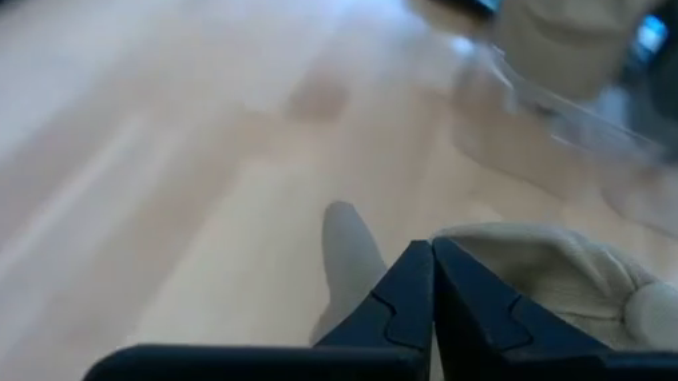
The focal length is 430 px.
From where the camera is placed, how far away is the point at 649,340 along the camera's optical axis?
272 millimetres

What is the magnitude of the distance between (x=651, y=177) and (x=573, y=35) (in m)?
0.216

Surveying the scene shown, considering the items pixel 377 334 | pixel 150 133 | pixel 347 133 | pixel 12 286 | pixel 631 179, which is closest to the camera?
pixel 377 334

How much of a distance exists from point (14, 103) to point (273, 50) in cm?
21.0

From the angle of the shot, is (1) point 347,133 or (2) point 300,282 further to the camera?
(1) point 347,133

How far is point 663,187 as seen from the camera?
0.473 meters

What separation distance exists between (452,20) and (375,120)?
22.7cm

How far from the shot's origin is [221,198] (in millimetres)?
331

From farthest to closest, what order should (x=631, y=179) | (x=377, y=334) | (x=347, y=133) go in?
(x=631, y=179)
(x=347, y=133)
(x=377, y=334)

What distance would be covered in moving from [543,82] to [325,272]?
303 millimetres

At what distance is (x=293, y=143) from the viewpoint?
1.229 ft

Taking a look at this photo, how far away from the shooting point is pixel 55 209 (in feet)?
0.976

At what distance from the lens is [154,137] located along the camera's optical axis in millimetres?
344

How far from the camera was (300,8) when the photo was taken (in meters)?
0.474

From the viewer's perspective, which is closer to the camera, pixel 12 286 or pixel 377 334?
pixel 377 334

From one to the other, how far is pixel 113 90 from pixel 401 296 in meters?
0.355

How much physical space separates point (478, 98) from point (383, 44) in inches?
4.79

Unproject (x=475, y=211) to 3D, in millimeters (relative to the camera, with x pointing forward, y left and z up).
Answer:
(383, -124, -19)

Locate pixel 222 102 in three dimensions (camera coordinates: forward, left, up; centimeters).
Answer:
(37.9, 9.8, 7.6)

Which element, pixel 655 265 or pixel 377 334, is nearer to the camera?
pixel 377 334

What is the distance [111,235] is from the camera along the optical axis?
0.973 ft

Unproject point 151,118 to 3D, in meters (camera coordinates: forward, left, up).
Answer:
(0.353, 0.146, 0.057)

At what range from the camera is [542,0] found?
1.258ft
